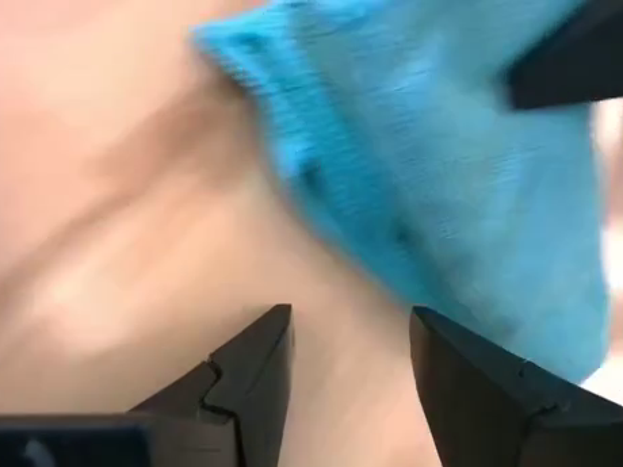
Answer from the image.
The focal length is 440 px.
| the towel at (443,176) offset from gripper (L/R) (inches; use signs: + is right) | +0.9 |
| gripper line to the towel at (443,176), vertical (wrist cam) (inches; count down as positive) | -1.4 |
| axial distance tip to the towel at (443,176) (inches) | 0.5 |
